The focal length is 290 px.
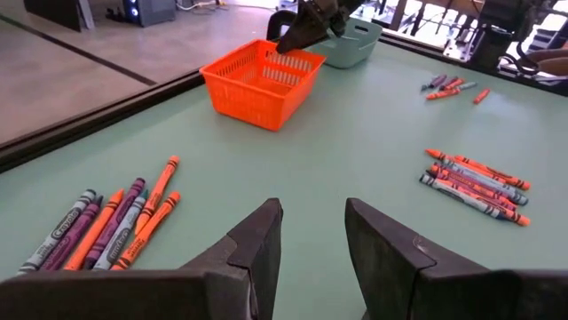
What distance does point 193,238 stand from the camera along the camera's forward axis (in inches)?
9.06

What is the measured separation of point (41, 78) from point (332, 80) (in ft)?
7.543

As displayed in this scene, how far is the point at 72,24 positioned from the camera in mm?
2697

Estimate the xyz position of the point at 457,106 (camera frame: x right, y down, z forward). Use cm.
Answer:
(29.5, -9.8, 49.3)

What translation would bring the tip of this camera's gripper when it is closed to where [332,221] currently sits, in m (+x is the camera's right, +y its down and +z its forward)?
(0.032, 0.035, 0.155)

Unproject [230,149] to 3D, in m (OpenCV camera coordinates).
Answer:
(-0.064, -0.015, 0.326)

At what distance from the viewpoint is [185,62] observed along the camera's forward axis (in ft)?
7.845

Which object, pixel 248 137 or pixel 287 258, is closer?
pixel 287 258

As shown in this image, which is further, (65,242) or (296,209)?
(296,209)

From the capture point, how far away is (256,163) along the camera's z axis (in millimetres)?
314

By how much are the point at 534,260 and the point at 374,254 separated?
27.8 cm

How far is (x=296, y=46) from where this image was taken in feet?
1.381

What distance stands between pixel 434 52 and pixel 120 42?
9.099 ft

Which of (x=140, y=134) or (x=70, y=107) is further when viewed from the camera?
(x=70, y=107)

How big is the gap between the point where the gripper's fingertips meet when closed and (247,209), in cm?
16.1

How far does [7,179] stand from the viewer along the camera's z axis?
9.92 inches

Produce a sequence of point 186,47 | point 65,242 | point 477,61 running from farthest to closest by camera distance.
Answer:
point 186,47
point 477,61
point 65,242

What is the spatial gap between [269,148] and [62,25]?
3.480 metres

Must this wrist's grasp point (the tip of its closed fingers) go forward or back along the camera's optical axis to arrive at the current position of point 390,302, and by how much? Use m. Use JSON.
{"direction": "back", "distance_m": 0.039}

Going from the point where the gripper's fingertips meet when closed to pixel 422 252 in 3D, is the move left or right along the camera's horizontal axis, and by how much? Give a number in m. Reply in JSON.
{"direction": "right", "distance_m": 0.021}

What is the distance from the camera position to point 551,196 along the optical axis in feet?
1.097

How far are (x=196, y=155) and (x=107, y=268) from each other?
0.141 meters

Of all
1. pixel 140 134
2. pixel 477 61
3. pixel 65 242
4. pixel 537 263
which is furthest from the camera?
pixel 477 61

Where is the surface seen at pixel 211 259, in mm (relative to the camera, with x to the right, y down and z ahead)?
(-16, 21, 63)

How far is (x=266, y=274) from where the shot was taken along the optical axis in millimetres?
75

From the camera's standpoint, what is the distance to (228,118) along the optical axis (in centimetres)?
37.4

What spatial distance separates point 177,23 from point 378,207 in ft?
11.493
